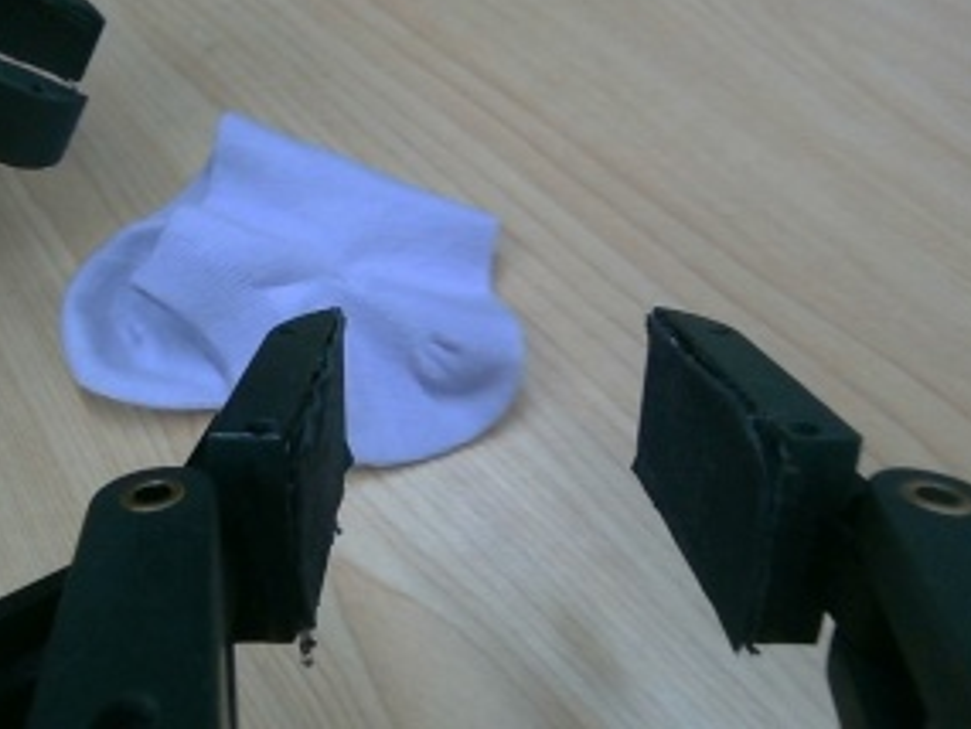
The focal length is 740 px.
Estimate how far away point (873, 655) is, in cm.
6.5
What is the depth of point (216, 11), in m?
0.284
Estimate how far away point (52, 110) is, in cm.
17.3
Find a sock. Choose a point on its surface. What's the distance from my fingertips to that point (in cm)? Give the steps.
Where the fingertips would meet: pixel (490, 362), depth ≈ 11.2 cm
Sock: pixel (294, 233), depth ≈ 19.3 cm
Ahead = object depth − fingertip depth = 19.3 − 11.2 = 8.1 cm
Right of the fingertips ≈ -4.4 cm
Down from the fingertips ≈ -2.9 cm
Straight-line distance = √(ahead² + right² + down²) = √(8.1² + (-4.4)² + (-2.9)²) = 9.7 cm
